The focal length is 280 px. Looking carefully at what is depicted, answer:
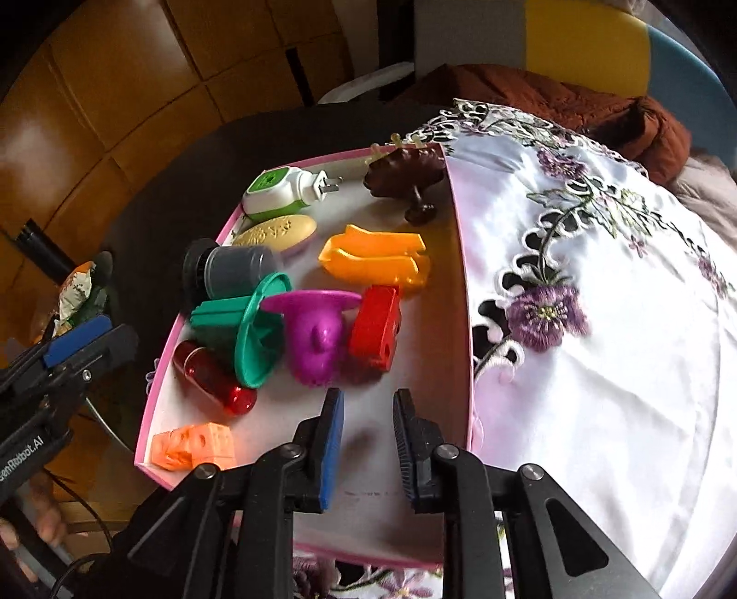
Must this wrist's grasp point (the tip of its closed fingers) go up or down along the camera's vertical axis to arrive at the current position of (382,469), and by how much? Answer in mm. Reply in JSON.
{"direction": "down", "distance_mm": 36}

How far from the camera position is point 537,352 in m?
0.140

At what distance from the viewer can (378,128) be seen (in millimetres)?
317

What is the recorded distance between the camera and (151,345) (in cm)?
21.5

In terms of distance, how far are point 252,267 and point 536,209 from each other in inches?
9.04

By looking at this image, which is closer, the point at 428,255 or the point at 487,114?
the point at 428,255

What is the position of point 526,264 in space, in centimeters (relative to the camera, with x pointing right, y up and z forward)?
(11.2, 4.1, 17.4)

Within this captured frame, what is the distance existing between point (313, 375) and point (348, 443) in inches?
1.58

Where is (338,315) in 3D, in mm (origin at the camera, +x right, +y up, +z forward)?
(-14, 3, 144)

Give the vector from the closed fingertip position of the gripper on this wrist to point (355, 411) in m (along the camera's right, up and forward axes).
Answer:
(-0.007, -0.010, 0.015)

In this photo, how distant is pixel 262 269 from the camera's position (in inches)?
6.45

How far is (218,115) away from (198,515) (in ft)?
3.581

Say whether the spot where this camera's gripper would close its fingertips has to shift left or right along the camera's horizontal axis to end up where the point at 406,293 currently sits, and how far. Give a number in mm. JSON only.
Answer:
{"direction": "right", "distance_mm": 23}

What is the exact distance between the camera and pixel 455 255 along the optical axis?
6.32 inches

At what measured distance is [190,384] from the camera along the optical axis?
17.3 centimetres

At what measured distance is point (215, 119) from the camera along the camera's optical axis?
26.65 inches

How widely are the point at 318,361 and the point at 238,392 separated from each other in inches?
2.14

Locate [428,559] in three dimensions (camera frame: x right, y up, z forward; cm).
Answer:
(2.5, -9.5, 8.3)

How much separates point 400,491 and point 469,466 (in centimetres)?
6.6

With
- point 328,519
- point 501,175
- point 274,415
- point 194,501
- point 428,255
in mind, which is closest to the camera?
point 194,501

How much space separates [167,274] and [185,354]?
17.0cm

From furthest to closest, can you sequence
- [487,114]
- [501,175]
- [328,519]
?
1. [487,114]
2. [501,175]
3. [328,519]

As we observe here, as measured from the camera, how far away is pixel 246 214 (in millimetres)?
231

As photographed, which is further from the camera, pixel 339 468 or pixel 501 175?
pixel 501 175

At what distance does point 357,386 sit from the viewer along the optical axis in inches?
5.96

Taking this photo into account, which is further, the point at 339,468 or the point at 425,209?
the point at 425,209

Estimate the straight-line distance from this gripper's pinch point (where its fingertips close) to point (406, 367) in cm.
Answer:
3.2
